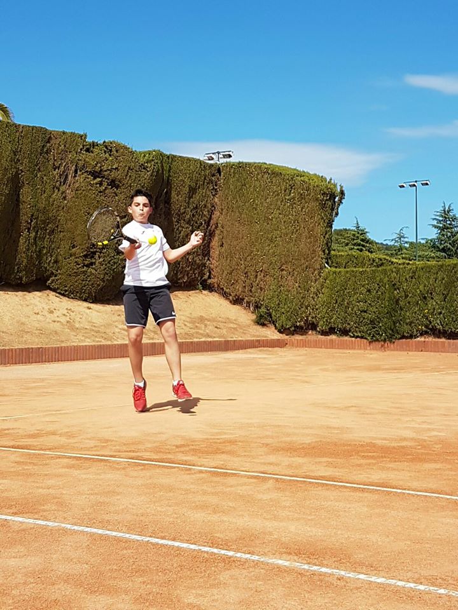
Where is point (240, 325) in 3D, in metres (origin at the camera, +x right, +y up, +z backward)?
(0.30, -0.54, -22.73)

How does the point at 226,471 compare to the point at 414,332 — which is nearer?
the point at 226,471

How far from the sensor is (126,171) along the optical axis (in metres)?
21.4

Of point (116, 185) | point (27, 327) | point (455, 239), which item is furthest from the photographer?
point (455, 239)

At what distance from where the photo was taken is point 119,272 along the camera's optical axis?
21.4 meters

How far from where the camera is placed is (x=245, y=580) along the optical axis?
9.87ft

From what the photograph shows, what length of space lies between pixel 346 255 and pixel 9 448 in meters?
23.1

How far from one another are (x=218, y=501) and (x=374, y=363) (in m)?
12.6

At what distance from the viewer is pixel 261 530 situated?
3693mm

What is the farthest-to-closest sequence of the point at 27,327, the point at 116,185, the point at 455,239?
the point at 455,239 > the point at 116,185 > the point at 27,327

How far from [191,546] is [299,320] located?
19192 millimetres

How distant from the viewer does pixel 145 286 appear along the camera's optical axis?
7652mm

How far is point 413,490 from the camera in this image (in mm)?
4508

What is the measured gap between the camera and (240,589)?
9.57 feet

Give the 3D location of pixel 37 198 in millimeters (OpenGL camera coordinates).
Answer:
(-4613, 2563, -20141)

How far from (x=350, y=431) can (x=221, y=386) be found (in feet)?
14.7

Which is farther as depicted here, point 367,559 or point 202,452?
point 202,452

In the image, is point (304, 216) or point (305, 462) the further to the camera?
point (304, 216)

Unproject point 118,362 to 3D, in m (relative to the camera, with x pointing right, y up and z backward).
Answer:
(-2.12, -1.11, -16.11)

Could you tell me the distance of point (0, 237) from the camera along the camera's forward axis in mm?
19438

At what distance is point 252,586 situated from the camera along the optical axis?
295 cm

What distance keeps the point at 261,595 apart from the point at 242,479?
194cm

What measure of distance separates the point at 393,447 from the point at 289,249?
17.1 m
